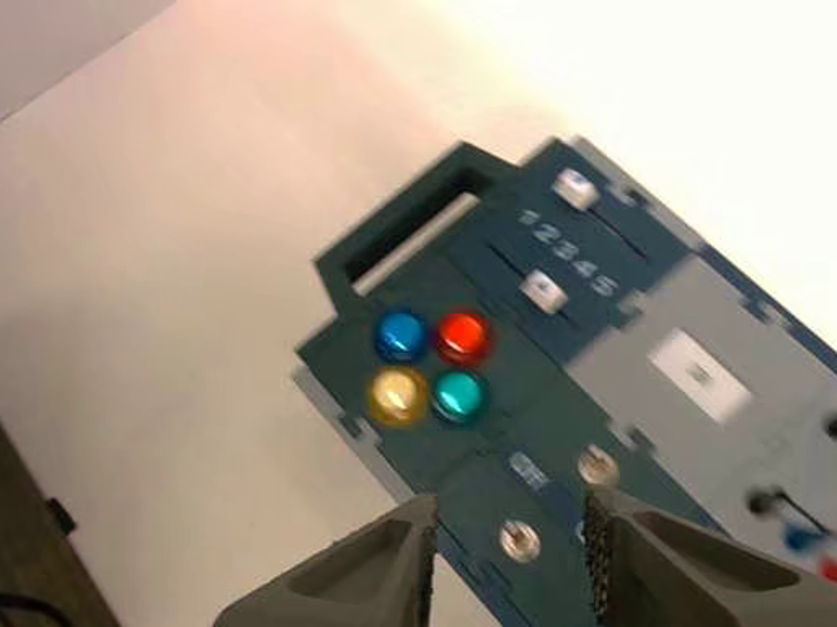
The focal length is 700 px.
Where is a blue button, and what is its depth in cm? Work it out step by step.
Position in the image: (402, 330)
Opposite edges: (400, 311), (400, 363)
Apparent span = 363 - 311 = 52 px
Physical span ≈ 2.8 cm
Distance = focal length × physical span / apparent span = 700 × 2.8 / 52 = 37.7 cm
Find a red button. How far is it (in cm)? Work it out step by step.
Position in the image: (464, 330)
Opposite edges: (436, 338), (490, 338)
Apparent span = 490 - 436 = 54 px
Physical span ≈ 2.8 cm
Distance = focal length × physical span / apparent span = 700 × 2.8 / 54 = 36.3 cm
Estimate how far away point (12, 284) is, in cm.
51.6
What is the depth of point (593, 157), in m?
0.398
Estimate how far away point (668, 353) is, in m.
0.359
